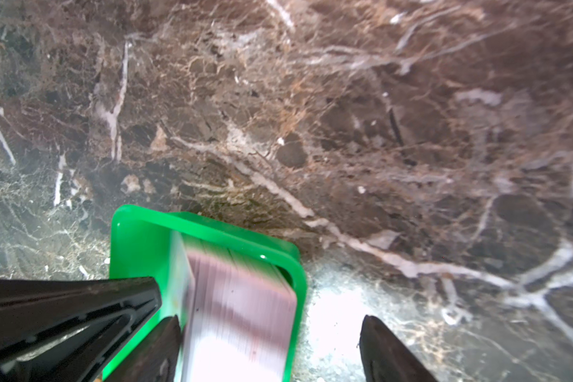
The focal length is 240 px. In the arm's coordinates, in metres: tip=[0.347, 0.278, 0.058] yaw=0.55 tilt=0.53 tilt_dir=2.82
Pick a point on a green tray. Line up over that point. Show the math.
Green tray: at (141, 258)
Spot straight below the gripper: (265, 330)
Gap right in the image ≈ -0.074 m
Gap up in the image ≈ 0.014 m
Image right, in the arm's axes = (cos(yaw), sin(yaw)) = (cos(0.55), sin(0.55)) = (0.853, 0.523)
Image up, in the arm's axes = (-sin(yaw), cos(yaw)) = (-0.523, 0.853)
Move = gap right × image right + gap up × image up = -0.074 × (0.853, 0.523) + 0.014 × (-0.523, 0.853) = (-0.070, -0.027) m
Target = tip + move = (0.347, 0.278) + (-0.070, -0.027) = (0.277, 0.251) m
Distance to move = √((-0.070)² + (-0.027)²) = 0.075 m
Lined up already (within 0.02 m)? 0.075 ≥ 0.02, so no
